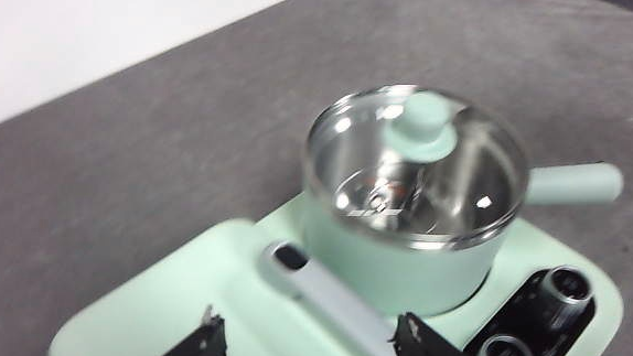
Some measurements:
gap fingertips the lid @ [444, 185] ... 29.2 centimeters.
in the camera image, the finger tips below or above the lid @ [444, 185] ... Below.
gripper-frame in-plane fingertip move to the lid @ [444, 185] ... 10.3 centimeters right / 4.8 centimeters down.
